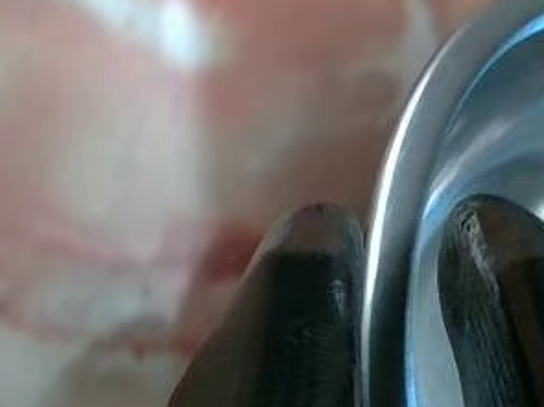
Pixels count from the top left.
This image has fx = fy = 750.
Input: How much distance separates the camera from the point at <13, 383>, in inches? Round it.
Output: 5 in
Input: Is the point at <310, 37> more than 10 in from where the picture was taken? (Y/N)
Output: N
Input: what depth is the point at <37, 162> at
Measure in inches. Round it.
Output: 5 in
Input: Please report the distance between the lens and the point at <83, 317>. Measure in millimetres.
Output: 121 mm
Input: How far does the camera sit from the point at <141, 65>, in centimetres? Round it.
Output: 14 cm
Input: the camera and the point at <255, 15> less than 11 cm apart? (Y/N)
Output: N
